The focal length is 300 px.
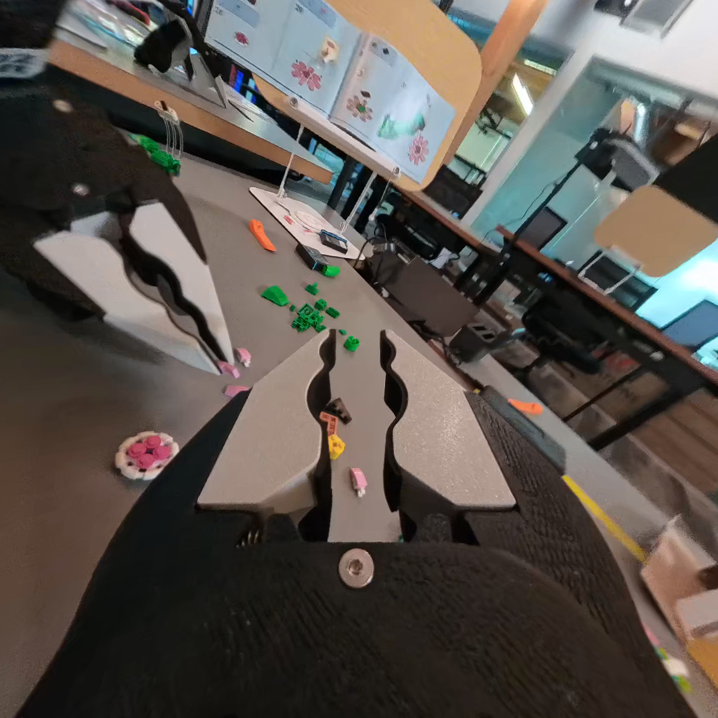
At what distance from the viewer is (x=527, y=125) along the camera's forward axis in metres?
3.224

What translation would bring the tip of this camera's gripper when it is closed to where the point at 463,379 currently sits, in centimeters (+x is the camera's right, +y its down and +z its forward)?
(15.7, 4.3, 29.8)

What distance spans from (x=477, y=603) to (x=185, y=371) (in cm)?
23.1

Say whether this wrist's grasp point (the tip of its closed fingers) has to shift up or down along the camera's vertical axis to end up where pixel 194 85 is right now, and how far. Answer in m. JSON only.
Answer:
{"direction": "up", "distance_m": 0.539}

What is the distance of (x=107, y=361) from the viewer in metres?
0.199

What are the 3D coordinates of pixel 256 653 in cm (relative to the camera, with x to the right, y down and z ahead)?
(-1.4, 4.1, 4.1)

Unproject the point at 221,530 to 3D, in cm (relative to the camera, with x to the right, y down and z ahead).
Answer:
(-2.7, 3.4, 5.9)

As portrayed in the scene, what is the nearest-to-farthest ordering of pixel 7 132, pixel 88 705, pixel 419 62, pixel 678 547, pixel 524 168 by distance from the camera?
pixel 88 705, pixel 7 132, pixel 678 547, pixel 419 62, pixel 524 168

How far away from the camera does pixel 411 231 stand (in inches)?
97.74

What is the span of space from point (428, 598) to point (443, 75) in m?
0.691

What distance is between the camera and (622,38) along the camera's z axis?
8.808ft

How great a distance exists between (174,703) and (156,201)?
0.212m

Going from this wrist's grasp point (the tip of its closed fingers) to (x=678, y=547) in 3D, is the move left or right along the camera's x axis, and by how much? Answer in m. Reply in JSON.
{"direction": "right", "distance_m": 0.373}

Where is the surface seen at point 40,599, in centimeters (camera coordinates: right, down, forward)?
(-12.4, 9.3, 11.7)

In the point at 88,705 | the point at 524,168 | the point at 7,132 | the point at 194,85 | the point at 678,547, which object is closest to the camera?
the point at 88,705

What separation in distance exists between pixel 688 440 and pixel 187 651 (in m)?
4.172

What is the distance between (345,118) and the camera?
0.482m

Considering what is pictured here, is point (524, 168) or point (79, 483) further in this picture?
point (524, 168)

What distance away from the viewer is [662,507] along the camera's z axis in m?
2.185

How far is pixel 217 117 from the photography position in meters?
0.549

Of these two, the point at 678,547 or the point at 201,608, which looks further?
the point at 678,547

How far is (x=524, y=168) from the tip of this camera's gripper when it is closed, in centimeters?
433.9

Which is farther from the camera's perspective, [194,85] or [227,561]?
[194,85]

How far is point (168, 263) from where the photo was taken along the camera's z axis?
0.173 metres

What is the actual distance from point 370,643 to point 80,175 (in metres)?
0.222

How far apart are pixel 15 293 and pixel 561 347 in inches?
88.33

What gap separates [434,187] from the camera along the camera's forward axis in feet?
8.517
